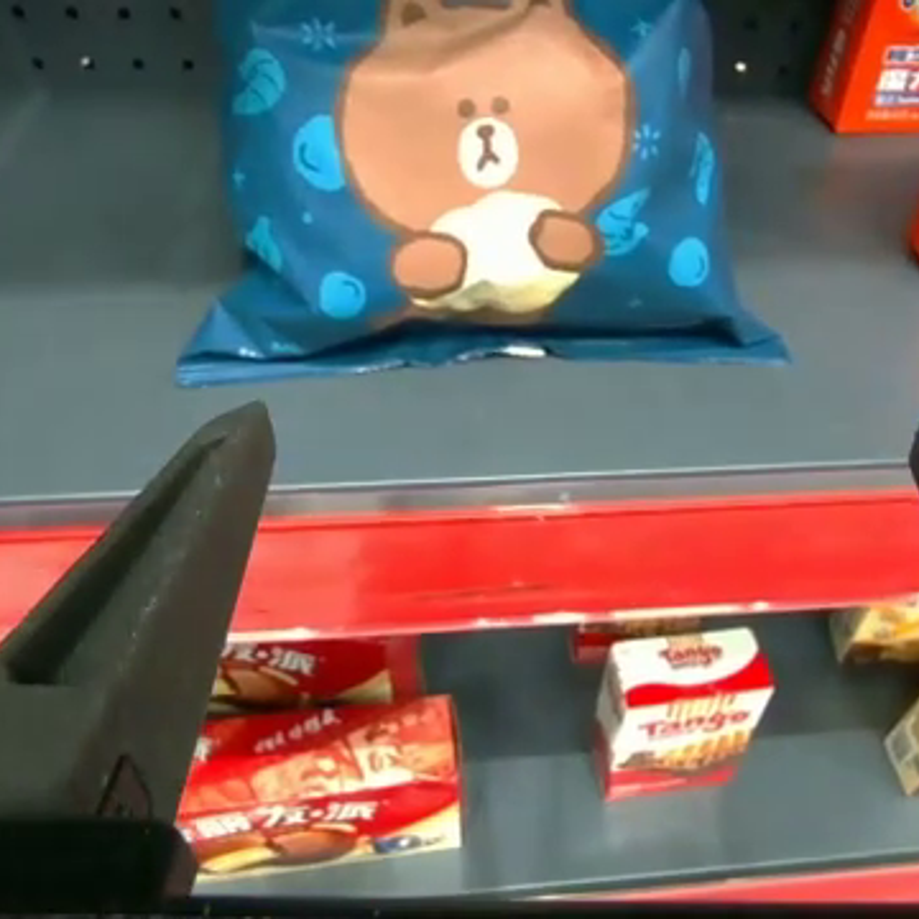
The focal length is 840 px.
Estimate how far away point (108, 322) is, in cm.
30.3
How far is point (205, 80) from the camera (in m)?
0.435
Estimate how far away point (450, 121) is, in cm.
24.1
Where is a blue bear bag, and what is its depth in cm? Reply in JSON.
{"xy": [473, 156], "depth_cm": 24.5}
